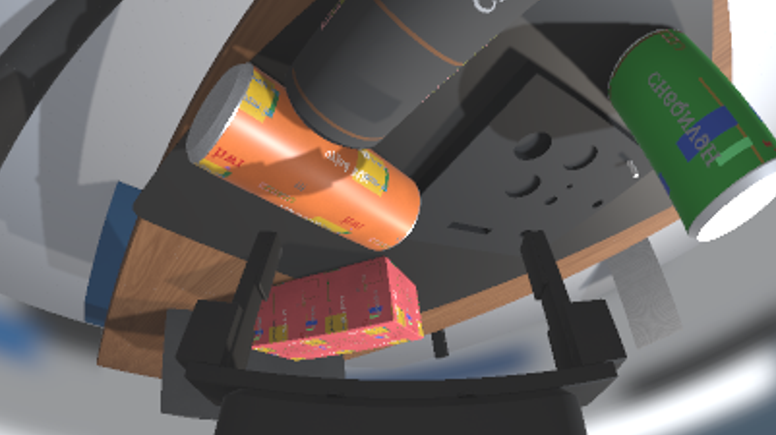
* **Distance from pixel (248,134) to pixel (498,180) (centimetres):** 17.4
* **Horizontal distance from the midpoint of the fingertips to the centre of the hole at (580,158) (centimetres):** 15.2
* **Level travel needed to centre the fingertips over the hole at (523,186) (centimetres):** 13.2
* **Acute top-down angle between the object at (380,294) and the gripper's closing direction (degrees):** 19
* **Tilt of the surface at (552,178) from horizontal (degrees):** 0
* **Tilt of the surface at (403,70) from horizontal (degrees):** 3
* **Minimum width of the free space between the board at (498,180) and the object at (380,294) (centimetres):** 5.1
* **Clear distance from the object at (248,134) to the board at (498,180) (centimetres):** 1.4
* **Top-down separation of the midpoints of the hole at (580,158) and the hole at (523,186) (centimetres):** 4.9
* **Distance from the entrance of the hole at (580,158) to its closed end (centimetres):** 0.4
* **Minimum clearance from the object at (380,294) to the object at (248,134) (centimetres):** 10.2
